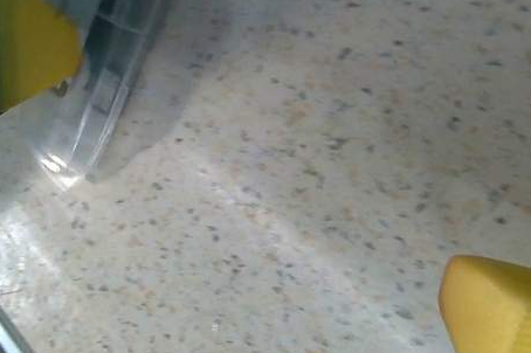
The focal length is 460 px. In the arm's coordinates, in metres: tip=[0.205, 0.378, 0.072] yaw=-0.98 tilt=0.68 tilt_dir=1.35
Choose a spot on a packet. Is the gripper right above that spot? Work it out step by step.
Packet: at (122, 26)
Spot straight below the gripper: (302, 223)
Gap right in the picture ≈ -0.065 m
Gap up in the picture ≈ 0.069 m
Picture right, in the arm's axes = (cos(yaw), sin(yaw)) = (cos(-0.98), sin(-0.98)) = (0.557, -0.830)
Picture up, in the arm's axes = (-sin(yaw), cos(yaw)) = (0.830, 0.557)
Move = gap right · picture right + gap up · picture up = -0.065 · (0.557, -0.830) + 0.069 · (0.830, 0.557) = (0.021, 0.092) m
Goal = tip + move = (0.205, 0.378) + (0.021, 0.092) = (0.226, 0.470) m
Distance to move = √(0.021² + 0.092²) = 0.094 m
Lined up (within 0.02 m)? 0.094 ≥ 0.02, so no
